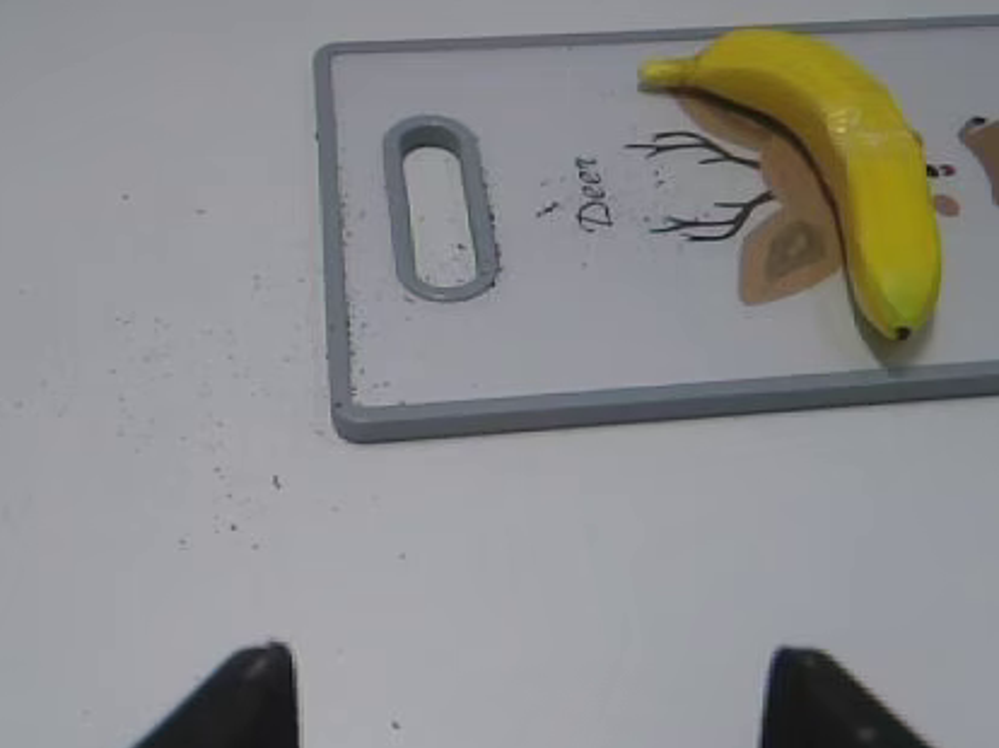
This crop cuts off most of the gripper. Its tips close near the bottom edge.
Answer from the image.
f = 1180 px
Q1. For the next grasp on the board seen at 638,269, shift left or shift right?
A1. Right.

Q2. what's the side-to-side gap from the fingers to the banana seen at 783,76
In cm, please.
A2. 11.0 cm to the right.

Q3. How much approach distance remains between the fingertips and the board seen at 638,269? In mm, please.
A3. About 356 mm.

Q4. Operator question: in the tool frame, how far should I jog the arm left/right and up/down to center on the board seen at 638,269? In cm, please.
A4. 4.7 cm to the right, 3.3 cm down.

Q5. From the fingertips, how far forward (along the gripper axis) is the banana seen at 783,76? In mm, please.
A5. About 416 mm.

